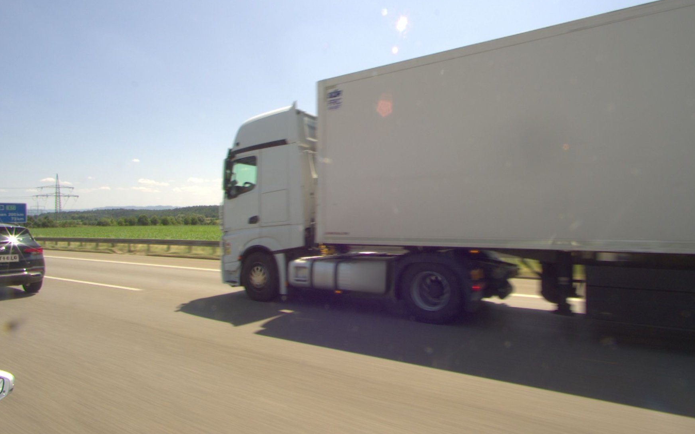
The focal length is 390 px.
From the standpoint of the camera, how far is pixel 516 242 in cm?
526

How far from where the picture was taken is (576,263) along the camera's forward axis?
17.2 feet

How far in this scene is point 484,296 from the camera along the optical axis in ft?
18.7

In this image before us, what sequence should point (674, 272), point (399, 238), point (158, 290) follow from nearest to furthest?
1. point (674, 272)
2. point (399, 238)
3. point (158, 290)

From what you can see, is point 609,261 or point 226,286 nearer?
point 609,261

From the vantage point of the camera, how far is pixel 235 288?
9602mm

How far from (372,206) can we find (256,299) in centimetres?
338

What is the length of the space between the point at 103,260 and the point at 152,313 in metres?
13.7

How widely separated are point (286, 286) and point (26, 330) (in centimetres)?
393

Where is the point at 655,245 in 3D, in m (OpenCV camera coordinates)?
(3.57, 0.32, 4.43)

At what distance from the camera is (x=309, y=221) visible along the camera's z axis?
288 inches

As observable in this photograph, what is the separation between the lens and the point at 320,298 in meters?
7.15

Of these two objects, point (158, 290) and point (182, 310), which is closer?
point (182, 310)

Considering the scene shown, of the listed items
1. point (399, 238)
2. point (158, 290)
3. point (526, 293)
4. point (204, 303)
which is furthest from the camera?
point (158, 290)

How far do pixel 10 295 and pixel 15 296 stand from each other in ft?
0.87

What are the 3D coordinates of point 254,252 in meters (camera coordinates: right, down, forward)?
(-1.89, 0.69, 8.08)

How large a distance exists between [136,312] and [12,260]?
2742mm

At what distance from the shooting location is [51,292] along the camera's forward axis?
345 inches

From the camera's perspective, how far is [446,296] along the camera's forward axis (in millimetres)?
6166

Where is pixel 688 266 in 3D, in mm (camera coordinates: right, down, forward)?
(4166, 582, 4635)

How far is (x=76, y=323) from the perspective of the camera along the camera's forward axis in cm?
628

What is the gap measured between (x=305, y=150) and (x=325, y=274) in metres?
2.25
